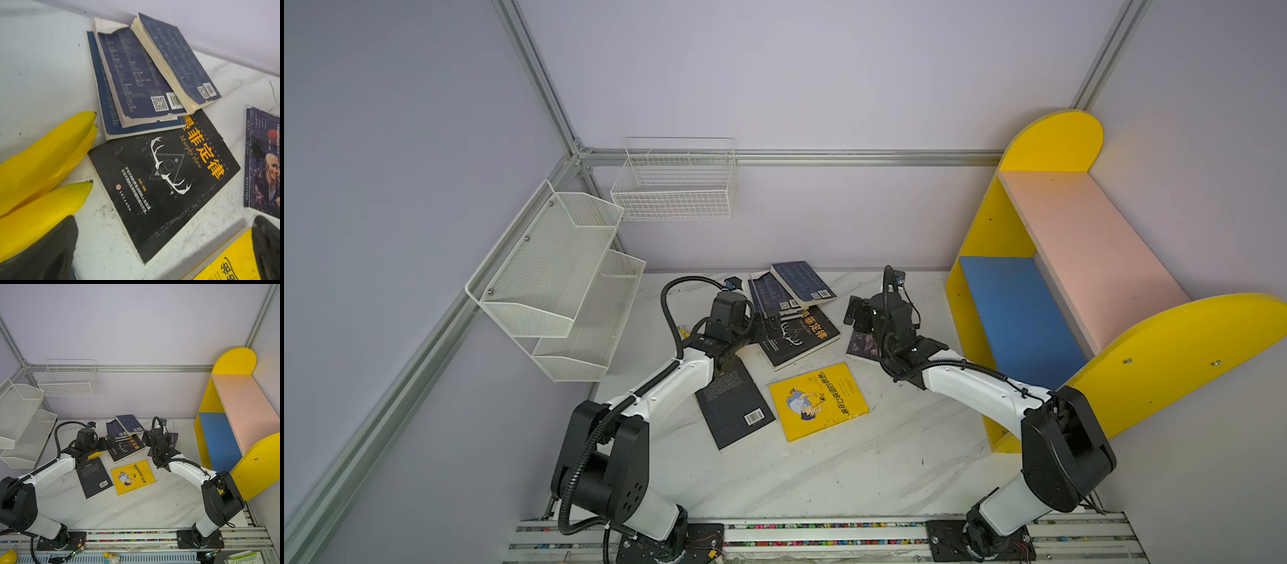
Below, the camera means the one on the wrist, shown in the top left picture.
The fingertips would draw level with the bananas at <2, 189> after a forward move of 4.6 centimetres.
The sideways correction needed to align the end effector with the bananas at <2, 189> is 13.2 centimetres left.
